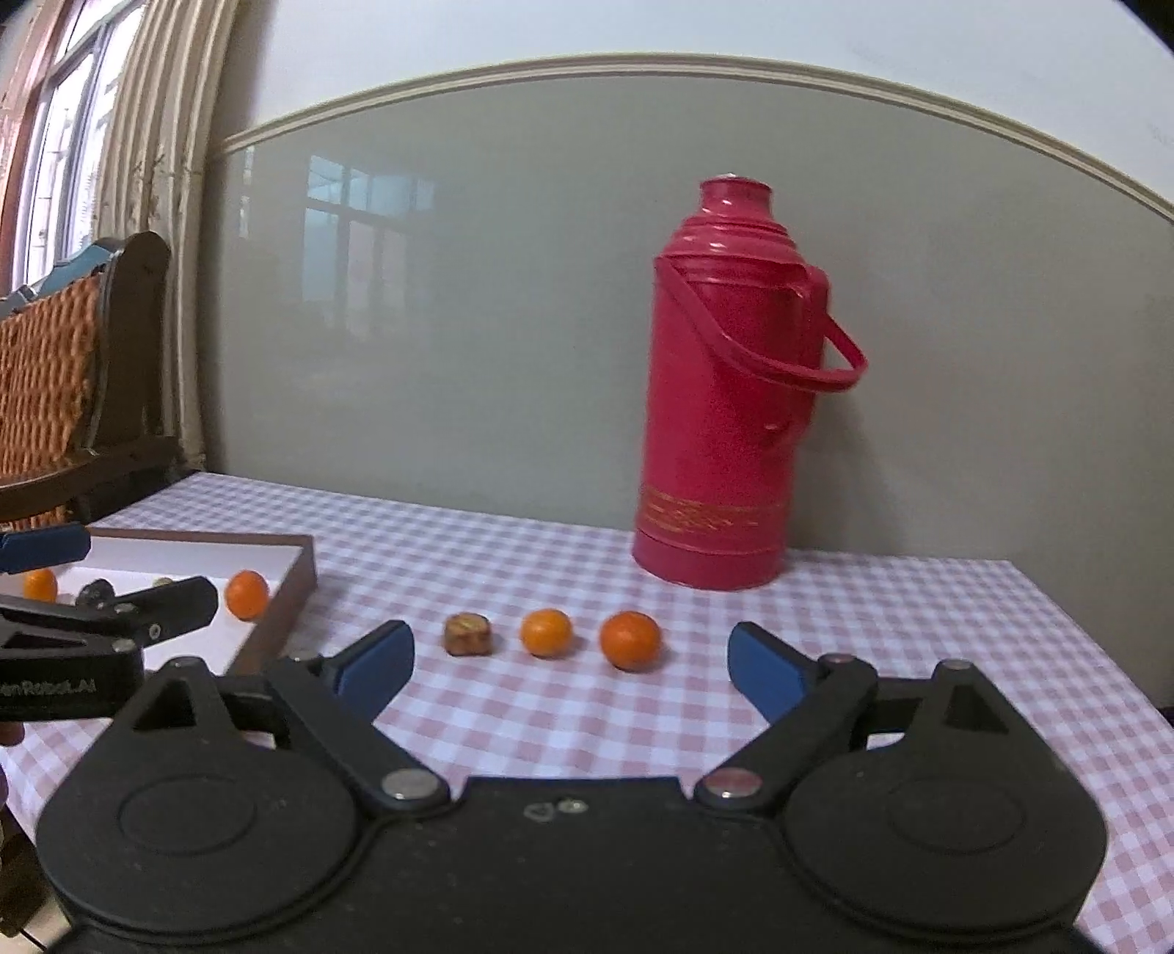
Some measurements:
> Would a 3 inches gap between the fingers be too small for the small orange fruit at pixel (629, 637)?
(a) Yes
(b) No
b
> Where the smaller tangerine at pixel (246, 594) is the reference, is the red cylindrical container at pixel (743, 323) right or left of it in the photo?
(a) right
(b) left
a
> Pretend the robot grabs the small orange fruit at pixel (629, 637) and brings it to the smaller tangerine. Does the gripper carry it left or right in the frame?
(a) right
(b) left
b
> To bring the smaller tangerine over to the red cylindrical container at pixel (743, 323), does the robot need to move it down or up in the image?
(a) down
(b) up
b
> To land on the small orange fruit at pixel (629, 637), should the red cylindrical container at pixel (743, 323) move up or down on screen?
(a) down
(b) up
a
